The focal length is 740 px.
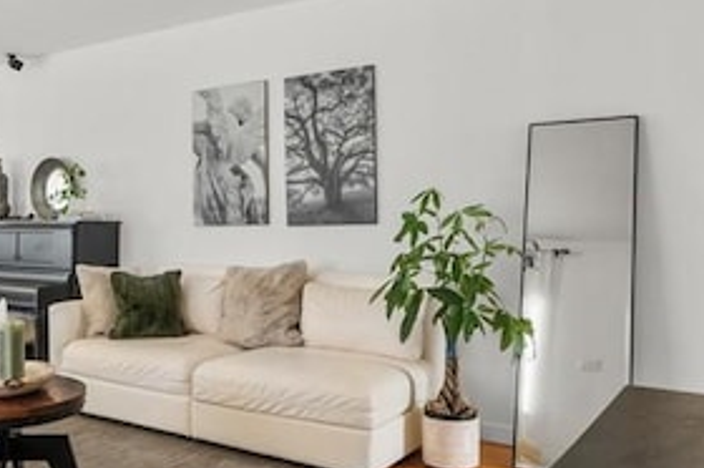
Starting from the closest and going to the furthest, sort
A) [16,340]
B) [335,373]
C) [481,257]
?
[16,340] → [335,373] → [481,257]

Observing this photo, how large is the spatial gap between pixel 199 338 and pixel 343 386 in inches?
51.8

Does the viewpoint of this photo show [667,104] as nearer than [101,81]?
Yes

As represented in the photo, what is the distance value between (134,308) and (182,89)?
5.67 feet

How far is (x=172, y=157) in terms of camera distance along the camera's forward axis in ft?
17.3

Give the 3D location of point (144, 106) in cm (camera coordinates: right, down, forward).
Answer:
(-157, -96, 536)

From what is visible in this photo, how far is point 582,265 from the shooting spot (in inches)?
151

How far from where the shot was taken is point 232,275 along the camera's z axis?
4.39 meters

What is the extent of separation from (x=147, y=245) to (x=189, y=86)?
123cm

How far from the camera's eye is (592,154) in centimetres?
385

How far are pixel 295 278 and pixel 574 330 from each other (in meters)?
1.47

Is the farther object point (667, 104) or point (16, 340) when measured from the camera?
point (667, 104)

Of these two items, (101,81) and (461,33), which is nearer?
(461,33)

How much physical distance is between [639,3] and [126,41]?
350 cm

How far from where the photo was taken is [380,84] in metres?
4.45

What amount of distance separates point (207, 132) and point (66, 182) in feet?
4.57

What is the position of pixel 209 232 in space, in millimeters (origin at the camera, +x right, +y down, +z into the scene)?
(-1014, -10, 5123)

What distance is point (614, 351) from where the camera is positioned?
3736 mm

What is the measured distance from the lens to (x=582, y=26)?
3930mm

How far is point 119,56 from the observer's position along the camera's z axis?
5464 millimetres

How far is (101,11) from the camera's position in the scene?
4.70 metres

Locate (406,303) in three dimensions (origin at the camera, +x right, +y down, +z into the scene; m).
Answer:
(0.24, 0.33, 3.66)

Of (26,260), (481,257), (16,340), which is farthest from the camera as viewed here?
(26,260)
